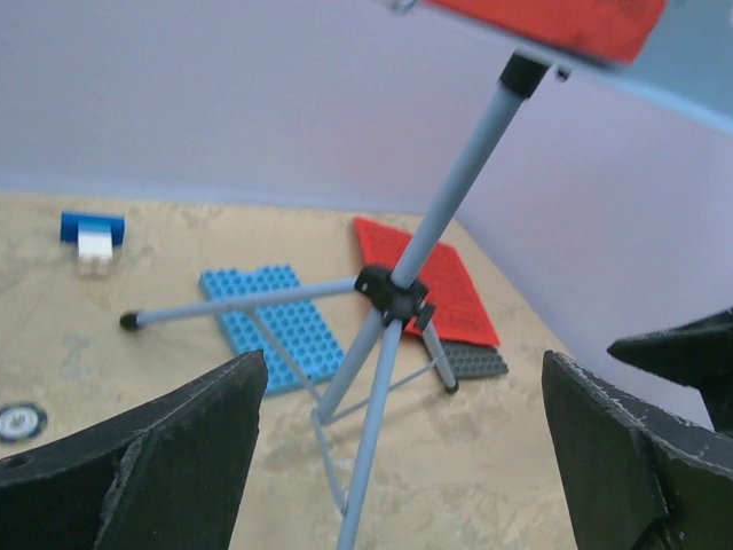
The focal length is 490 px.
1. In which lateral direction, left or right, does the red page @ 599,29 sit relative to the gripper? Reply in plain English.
The side of the gripper that the red page @ 599,29 is on is the right.
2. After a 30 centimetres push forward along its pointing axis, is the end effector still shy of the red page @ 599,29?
No
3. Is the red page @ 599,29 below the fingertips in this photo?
No.
